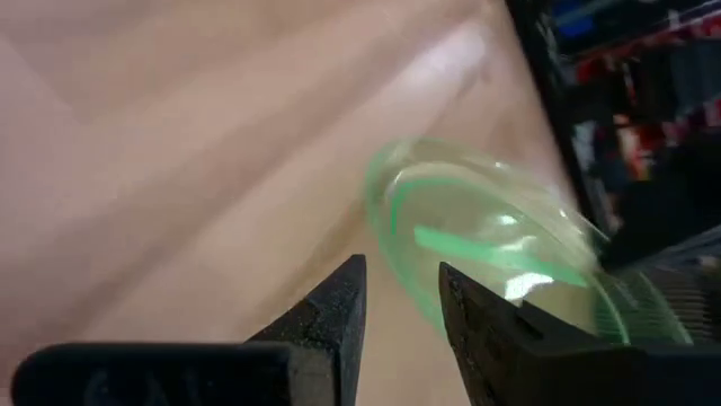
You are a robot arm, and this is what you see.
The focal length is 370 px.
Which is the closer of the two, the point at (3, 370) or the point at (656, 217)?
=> the point at (3, 370)
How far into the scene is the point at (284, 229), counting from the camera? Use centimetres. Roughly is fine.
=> 15 centimeters
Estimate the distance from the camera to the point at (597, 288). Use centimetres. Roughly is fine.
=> 20 centimeters
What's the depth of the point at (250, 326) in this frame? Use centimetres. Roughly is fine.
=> 13 centimeters
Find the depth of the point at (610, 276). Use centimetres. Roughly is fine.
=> 20 centimeters
